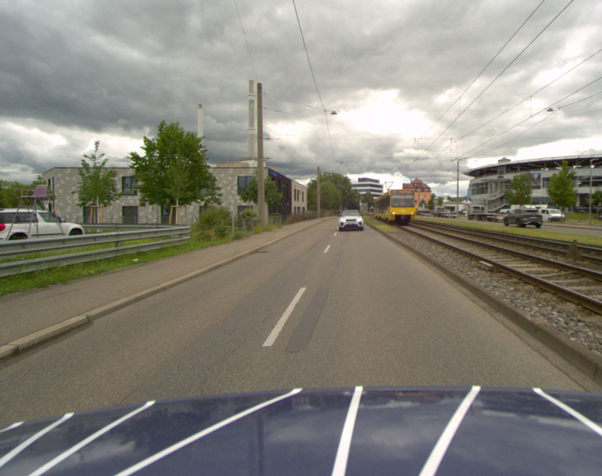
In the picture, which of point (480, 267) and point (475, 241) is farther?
point (475, 241)

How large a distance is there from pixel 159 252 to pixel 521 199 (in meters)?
52.3

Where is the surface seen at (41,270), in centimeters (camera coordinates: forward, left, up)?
(921, 580, -70)

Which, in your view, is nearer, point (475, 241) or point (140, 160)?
point (475, 241)

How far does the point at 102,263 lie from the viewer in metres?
10.2

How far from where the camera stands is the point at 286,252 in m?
15.2

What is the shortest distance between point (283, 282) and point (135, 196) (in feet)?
151

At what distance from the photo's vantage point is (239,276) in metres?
9.87

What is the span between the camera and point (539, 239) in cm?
1596

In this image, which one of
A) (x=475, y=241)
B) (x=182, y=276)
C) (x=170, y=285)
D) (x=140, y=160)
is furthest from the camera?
(x=140, y=160)

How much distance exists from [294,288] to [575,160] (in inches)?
3382

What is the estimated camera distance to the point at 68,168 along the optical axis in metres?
50.3

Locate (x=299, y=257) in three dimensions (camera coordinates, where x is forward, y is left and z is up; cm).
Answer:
(1306, -8, -70)

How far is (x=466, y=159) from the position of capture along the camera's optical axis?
26.4 meters

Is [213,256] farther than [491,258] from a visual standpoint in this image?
Yes

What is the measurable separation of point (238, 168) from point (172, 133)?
20092 mm

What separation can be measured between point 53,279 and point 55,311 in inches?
123

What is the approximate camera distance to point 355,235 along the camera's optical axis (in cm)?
2238

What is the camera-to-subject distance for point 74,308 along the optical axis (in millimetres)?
6890

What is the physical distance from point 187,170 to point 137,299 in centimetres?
2420

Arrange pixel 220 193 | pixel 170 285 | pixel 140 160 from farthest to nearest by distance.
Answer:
pixel 220 193 > pixel 140 160 > pixel 170 285

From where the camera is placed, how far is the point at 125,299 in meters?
7.50

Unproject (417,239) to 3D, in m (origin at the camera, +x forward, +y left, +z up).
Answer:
(18.59, -6.61, -0.11)
